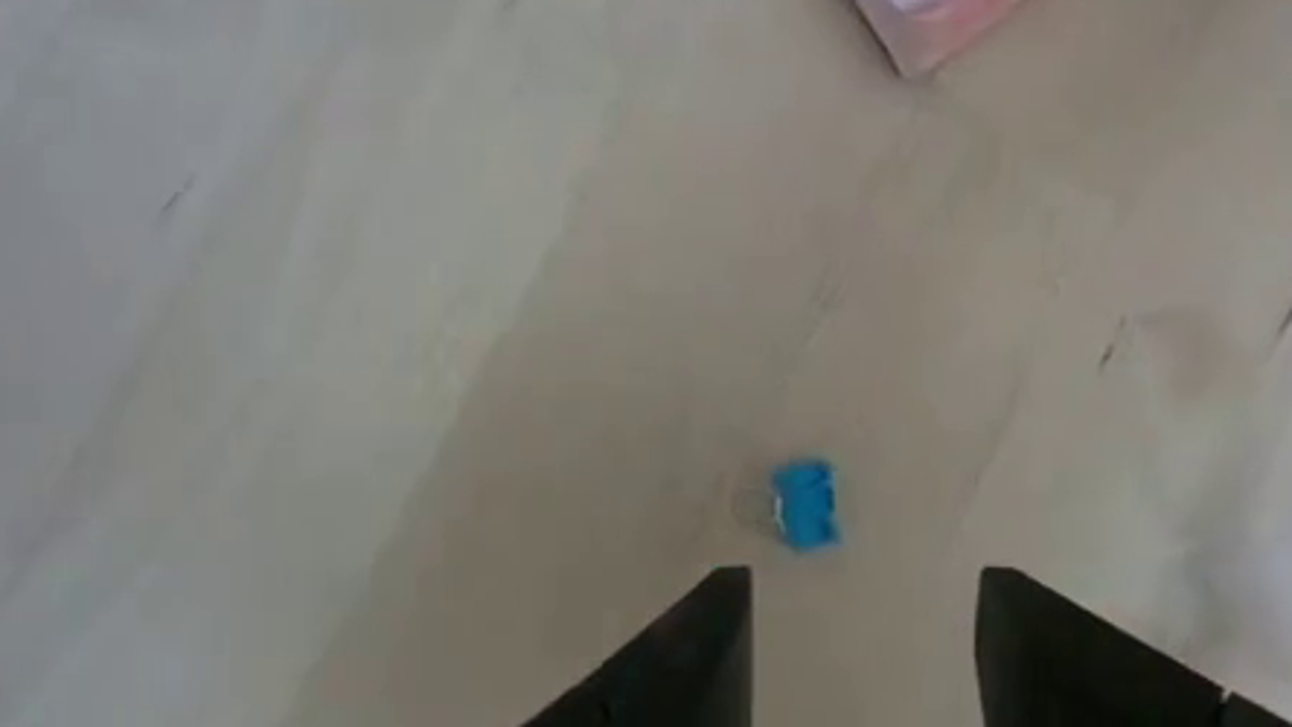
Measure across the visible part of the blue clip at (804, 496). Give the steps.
True span ≈ 1.7 cm
Endpoints: (801, 460), (809, 550)
Apparent span = √((809 − 801)² + (550 − 460)²) = 90 px
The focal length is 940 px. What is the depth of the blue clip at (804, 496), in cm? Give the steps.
Distance from the camera = focal length × true span / apparent span = 940 × 1.7 / 90 = 17.8 cm
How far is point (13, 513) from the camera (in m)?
0.15
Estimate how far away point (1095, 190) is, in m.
0.20
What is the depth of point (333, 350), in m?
0.16
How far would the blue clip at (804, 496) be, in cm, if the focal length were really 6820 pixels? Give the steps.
Distance from the camera = focal length × true span / apparent span = 6820 × 1.7 / 90 = 128.8 cm
